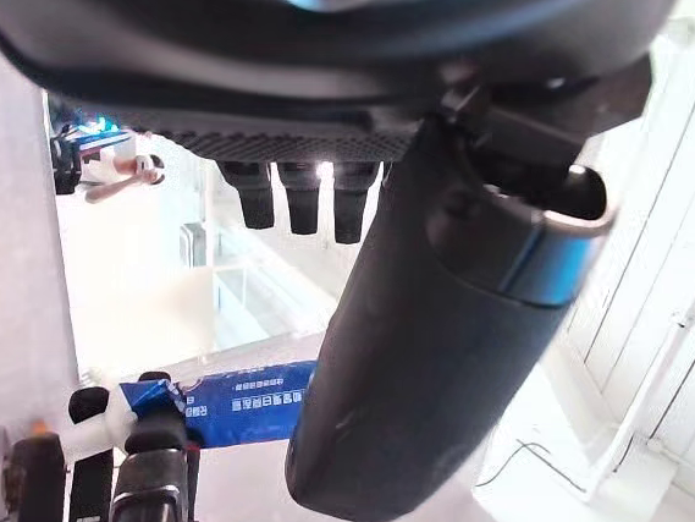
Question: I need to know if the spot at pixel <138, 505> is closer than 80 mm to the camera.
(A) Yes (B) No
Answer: B

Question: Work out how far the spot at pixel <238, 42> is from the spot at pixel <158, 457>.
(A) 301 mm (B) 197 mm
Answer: B

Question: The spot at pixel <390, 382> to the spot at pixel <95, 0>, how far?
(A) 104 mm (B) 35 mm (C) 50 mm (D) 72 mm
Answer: D

